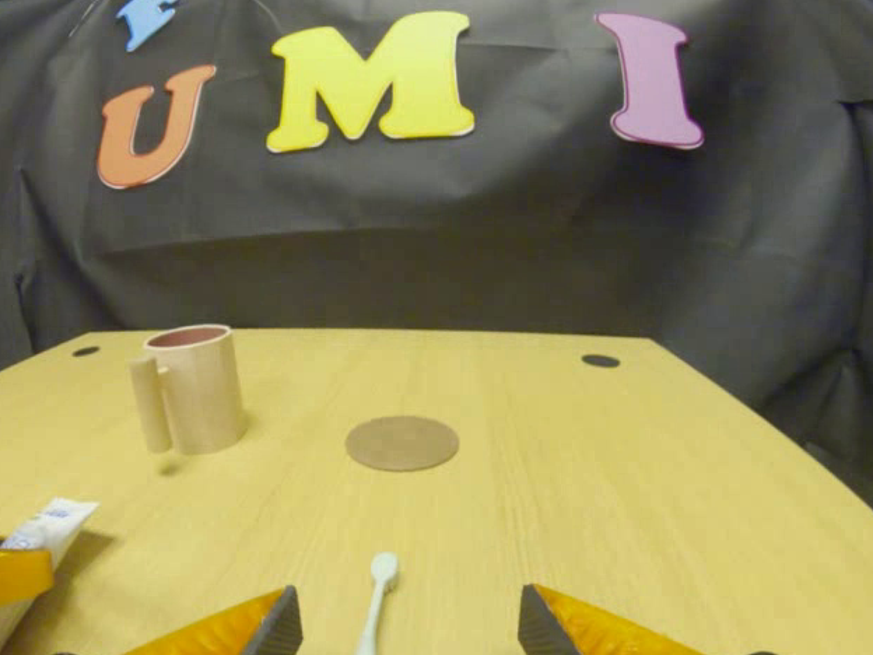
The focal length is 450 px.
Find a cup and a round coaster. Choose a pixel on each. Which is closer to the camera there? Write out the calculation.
Cup: at (182, 371), depth ≈ 31.4 cm
Round coaster: at (406, 441), depth ≈ 37.6 cm
Compare the depths: 31.4 < 37.6
Answer: cup
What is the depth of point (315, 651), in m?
0.176
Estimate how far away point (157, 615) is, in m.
0.183
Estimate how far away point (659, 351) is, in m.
0.632
